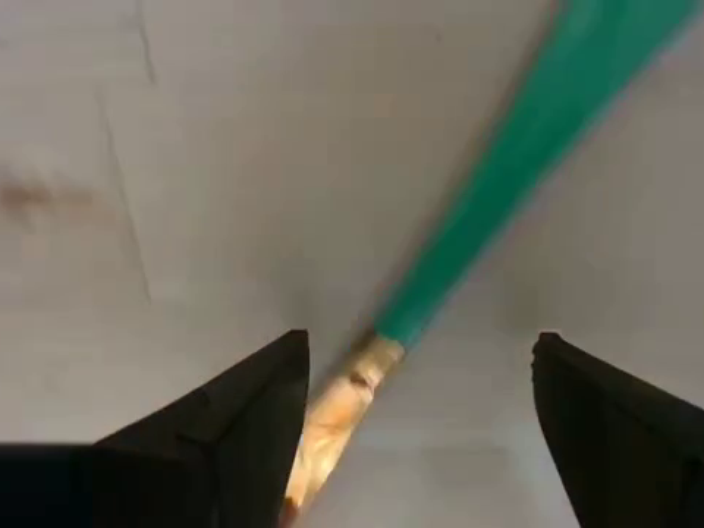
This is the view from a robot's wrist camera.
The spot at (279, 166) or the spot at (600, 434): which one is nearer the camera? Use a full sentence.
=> For the spot at (279, 166) versus the spot at (600, 434), closer to the camera is the spot at (600, 434).
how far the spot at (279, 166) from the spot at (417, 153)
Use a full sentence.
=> The direct distance between the spot at (279, 166) and the spot at (417, 153) works out to 2.8 cm.
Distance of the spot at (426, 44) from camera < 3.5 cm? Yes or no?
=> No
